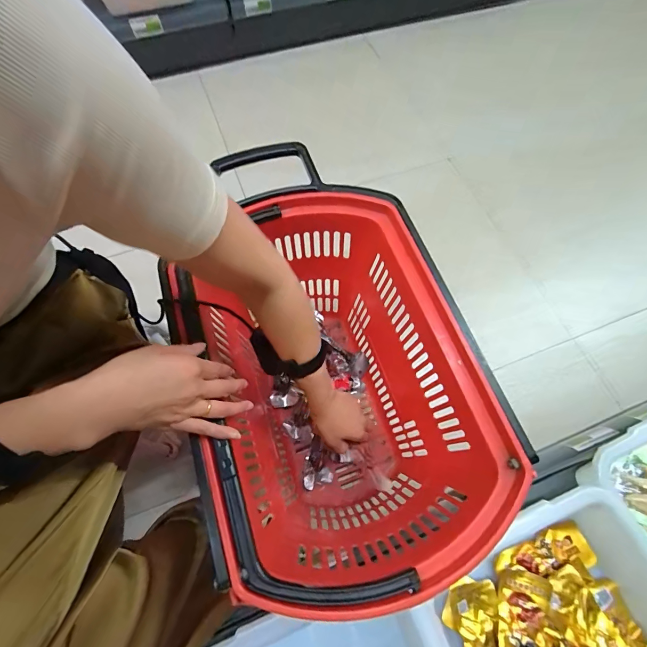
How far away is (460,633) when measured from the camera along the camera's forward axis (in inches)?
16.55

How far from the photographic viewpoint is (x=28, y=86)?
146mm

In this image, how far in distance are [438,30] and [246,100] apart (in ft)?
2.131

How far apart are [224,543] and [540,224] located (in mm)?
1103

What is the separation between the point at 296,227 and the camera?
510 millimetres

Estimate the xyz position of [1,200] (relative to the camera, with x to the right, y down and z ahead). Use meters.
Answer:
(-0.155, -0.060, 0.163)

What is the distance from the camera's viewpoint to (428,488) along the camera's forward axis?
18.66 inches

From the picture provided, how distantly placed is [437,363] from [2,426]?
42.7cm

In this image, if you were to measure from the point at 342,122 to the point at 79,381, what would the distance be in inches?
47.10

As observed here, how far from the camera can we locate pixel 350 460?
0.629m

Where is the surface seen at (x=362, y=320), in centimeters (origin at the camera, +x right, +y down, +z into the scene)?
(7.4, -0.7, 63.5)

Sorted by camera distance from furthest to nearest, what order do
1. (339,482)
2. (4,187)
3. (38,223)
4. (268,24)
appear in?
(268,24), (339,482), (38,223), (4,187)

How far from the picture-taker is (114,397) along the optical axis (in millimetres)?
275

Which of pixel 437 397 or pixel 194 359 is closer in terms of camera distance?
pixel 194 359

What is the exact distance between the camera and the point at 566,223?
95.2 centimetres

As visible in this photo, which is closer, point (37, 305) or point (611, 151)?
point (37, 305)

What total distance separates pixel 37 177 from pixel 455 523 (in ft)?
1.481

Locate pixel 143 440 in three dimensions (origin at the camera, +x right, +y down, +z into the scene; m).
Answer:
(-0.297, 0.193, 0.558)

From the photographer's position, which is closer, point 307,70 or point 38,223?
point 38,223

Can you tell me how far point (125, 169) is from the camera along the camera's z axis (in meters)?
0.196

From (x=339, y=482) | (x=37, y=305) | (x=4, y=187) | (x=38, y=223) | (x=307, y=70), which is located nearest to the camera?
(x=4, y=187)

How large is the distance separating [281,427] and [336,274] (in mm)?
306

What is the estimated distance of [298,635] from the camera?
42.7 cm
